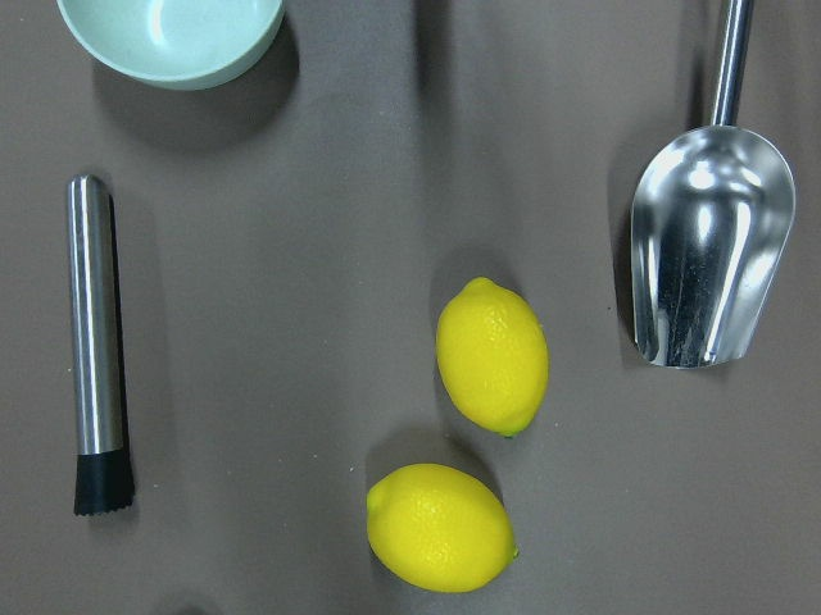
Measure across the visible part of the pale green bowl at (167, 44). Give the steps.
Real size ≈ 10.5 cm
Edges: (81, 44), (270, 44)
Apparent size = 270 - 81 = 189 px
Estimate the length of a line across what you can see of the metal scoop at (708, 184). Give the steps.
Real size ≈ 9.1 cm
Edges: (650, 164), (793, 213)
Apparent size = sqrt((793 - 650)^2 + (213 - 164)^2) = 151 px
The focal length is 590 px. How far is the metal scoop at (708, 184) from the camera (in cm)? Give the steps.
Distance from the camera = focal length * real size / apparent size = 590 * 9.1 / 151 = 35.6 cm
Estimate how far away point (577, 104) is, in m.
0.396
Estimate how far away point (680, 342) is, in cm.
37.8
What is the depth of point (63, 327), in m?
0.379
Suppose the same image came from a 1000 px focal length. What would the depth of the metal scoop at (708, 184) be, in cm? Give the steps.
Distance from the camera = focal length * real size / apparent size = 1000 * 9.1 / 151 = 60.3 cm
